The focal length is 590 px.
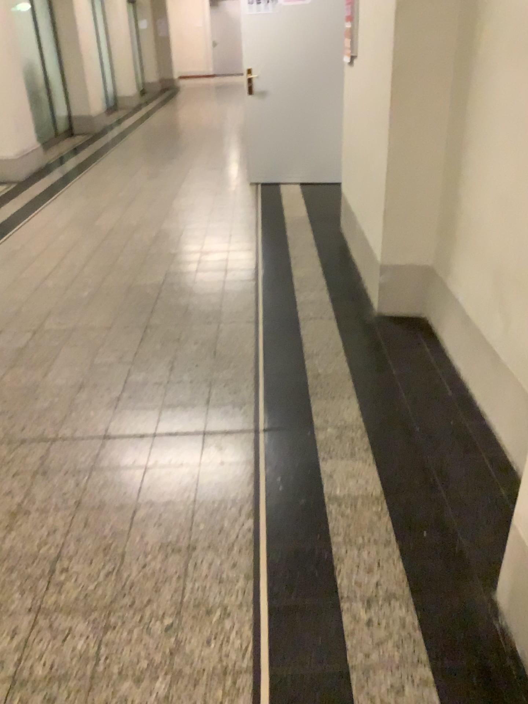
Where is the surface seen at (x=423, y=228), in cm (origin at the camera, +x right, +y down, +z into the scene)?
(81, -58, 296)

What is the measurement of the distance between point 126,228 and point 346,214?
197 cm

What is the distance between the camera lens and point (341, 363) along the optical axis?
2.80m

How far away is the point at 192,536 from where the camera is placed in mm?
1878

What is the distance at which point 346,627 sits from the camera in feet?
5.15

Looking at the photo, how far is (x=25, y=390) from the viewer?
2.73 metres

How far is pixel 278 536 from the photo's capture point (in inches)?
73.3

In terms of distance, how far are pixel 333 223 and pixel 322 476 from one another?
309 centimetres

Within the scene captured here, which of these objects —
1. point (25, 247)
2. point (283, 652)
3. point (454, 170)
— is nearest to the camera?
point (283, 652)

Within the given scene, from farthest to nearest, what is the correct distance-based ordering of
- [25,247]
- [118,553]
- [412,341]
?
[25,247] > [412,341] > [118,553]

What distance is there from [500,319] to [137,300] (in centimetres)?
220

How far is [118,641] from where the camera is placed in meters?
1.56

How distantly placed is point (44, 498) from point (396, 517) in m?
1.21

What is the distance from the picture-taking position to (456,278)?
2639mm

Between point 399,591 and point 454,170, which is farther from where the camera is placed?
point 454,170

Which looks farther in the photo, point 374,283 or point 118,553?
point 374,283

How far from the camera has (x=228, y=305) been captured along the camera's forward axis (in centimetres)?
346

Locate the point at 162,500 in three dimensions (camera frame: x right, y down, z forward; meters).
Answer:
(-0.35, 0.54, 2.02)

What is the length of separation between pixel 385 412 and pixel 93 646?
1393 mm

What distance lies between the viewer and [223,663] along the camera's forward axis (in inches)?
58.5

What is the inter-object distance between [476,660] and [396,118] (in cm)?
224

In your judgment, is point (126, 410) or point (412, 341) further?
point (412, 341)

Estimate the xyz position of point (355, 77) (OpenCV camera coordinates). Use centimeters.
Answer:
(55, -161, 354)
